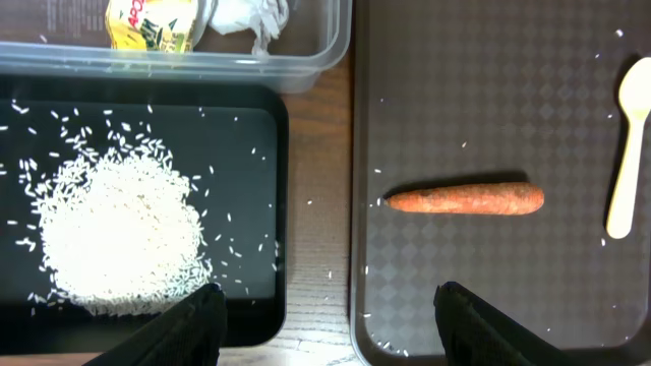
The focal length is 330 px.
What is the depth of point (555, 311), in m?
0.299
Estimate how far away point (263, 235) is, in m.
0.270
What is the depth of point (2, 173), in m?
0.249
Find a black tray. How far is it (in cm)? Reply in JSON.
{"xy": [216, 138], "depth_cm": 26.4}
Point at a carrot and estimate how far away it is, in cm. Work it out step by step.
Location: (502, 198)
Opposite edges: (387, 204), (543, 197)
Span in the image = √((543 - 387)² + (204 - 197)²) = 156 px
Physical span ≈ 12.7 cm
Distance = focal length × physical span / span in the image = 330 × 12.7 / 156 = 26.9 cm
